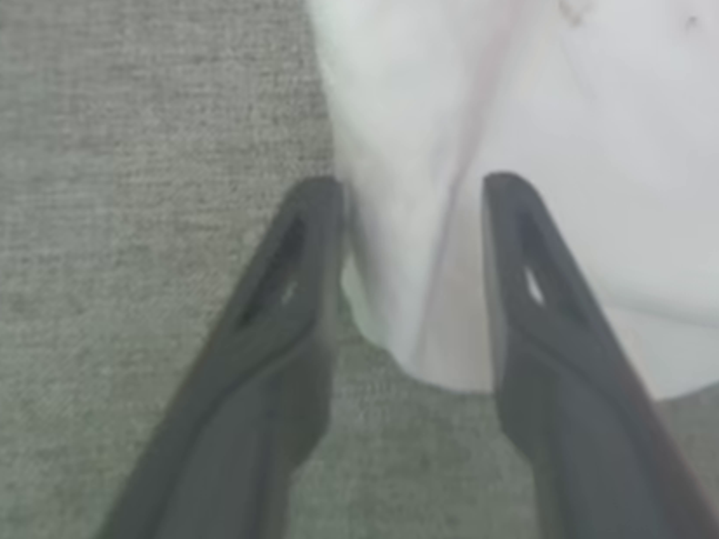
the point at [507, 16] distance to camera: 0.128m.
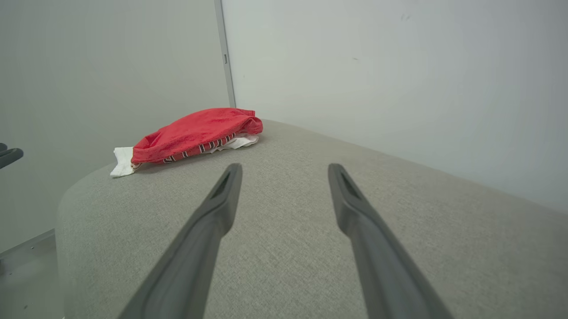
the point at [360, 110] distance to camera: 0.604m.
